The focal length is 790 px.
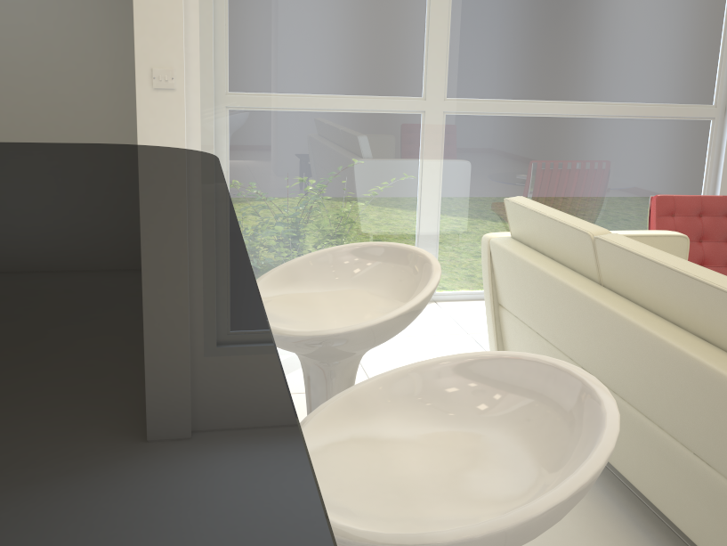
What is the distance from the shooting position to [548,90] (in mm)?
4860

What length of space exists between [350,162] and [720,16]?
257 centimetres

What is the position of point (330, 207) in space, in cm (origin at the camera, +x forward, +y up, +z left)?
(476, 39, 20)

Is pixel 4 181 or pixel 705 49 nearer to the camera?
pixel 4 181

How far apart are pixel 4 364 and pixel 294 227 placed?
422 cm

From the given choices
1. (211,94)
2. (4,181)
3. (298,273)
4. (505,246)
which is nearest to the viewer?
(4,181)

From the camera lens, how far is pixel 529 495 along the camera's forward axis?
0.99 m

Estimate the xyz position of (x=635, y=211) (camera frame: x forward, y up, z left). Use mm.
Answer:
(5193, 406, -1802)

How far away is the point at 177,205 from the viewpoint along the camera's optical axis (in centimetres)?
116

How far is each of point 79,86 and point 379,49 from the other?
4620 millimetres

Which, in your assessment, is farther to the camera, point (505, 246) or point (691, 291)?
point (505, 246)

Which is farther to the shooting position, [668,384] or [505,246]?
[505,246]

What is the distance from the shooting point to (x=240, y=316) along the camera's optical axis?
0.65 meters

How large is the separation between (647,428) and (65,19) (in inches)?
289

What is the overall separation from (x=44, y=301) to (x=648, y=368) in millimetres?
1925

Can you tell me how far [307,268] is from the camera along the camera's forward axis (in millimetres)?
1919

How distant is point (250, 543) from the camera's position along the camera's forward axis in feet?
1.13

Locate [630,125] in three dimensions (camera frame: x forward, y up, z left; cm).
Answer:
(503, 95, -172)

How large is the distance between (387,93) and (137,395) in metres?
4.33

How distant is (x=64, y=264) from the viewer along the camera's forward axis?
80cm

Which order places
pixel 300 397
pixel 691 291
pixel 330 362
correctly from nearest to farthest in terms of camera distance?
pixel 330 362 → pixel 691 291 → pixel 300 397

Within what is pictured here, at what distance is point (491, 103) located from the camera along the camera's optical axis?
189 inches

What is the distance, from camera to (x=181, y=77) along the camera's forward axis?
4242mm
